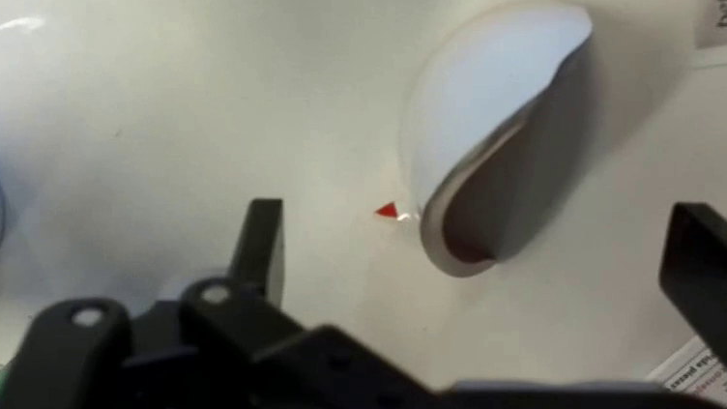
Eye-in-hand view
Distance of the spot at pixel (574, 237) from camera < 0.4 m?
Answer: Yes
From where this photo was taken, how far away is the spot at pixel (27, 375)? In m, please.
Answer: 0.095 m
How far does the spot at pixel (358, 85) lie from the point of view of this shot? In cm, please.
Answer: 22.0 cm
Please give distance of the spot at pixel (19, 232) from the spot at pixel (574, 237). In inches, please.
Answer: 7.5 in
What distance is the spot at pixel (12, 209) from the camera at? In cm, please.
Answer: 24.3 cm
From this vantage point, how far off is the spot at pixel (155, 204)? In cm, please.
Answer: 24.0 cm
